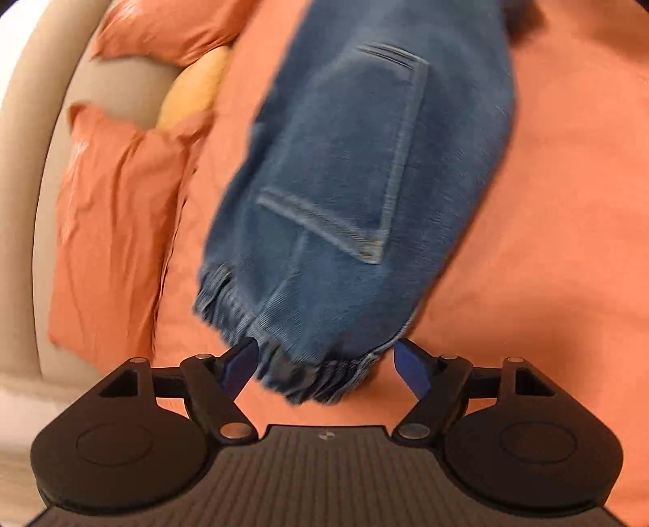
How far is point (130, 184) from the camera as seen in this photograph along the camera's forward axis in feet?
1.706

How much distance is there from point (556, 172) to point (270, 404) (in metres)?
0.307

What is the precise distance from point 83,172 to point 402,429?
2.469ft

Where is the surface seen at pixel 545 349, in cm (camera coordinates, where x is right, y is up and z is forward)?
(11.5, -4.0, 12.0)

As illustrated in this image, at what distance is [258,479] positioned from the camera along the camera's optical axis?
46mm

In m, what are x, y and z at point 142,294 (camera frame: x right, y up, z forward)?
(-0.390, -0.054, 0.579)

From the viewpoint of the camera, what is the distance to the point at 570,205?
0.379 ft

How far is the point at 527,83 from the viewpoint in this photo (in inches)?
5.07

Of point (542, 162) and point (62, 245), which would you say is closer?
point (542, 162)

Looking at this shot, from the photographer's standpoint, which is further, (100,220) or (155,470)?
(100,220)

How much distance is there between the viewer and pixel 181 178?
1.807 feet

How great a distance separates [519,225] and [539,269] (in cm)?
2.7

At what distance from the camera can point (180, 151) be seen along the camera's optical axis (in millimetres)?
534

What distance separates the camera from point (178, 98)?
53.6cm

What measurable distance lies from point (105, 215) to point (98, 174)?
97 millimetres

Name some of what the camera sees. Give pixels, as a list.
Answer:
- jeans (357, 182)

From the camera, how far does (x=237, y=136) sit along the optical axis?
0.407 metres

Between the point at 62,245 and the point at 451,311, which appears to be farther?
the point at 62,245
